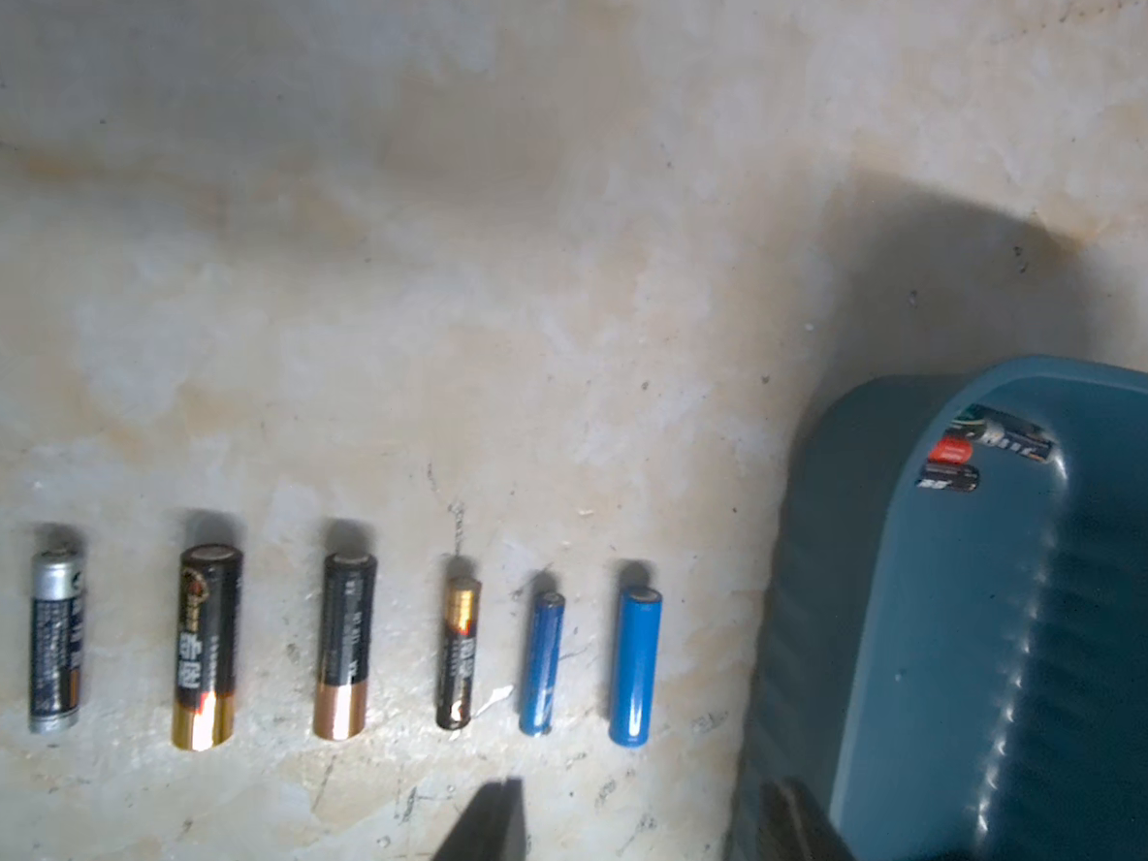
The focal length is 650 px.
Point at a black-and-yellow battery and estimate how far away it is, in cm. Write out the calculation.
Position in the image: (464, 592)
Endpoints: (453, 730), (463, 577)
Apparent size = √((463 − 453)² + (730 − 577)²) = 153 px
Real size ≈ 4.5 cm
Distance = focal length × real size / apparent size = 650 × 4.5 / 153 = 19.1 cm
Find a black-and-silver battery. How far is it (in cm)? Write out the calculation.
Position in the image: (57, 592)
Endpoints: (54, 730), (59, 548)
Apparent size = √((59 − 54)² + (730 − 548)²) = 182 px
Real size ≈ 4.3 cm
Distance = focal length × real size / apparent size = 650 × 4.3 / 182 = 15.4 cm
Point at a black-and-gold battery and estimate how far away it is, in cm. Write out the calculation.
Position in the image: (212, 564)
Endpoints: (201, 750), (212, 544)
Apparent size = √((212 − 201)² + (750 − 544)²) = 206 px
Real size ≈ 5.2 cm
Distance = focal length × real size / apparent size = 650 × 5.2 / 206 = 16.4 cm
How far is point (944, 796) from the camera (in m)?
0.29
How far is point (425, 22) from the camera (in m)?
0.17
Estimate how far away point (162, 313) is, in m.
0.16
